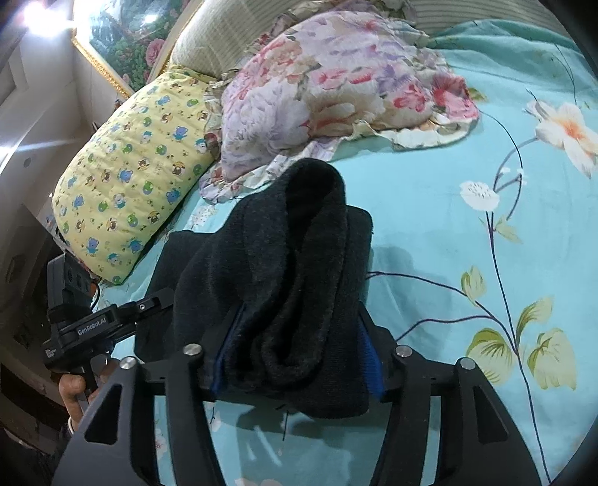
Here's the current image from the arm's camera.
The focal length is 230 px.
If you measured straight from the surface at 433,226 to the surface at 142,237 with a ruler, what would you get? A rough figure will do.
51 cm

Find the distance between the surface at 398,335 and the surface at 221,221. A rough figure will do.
30 cm

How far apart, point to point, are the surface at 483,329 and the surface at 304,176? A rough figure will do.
13 cm

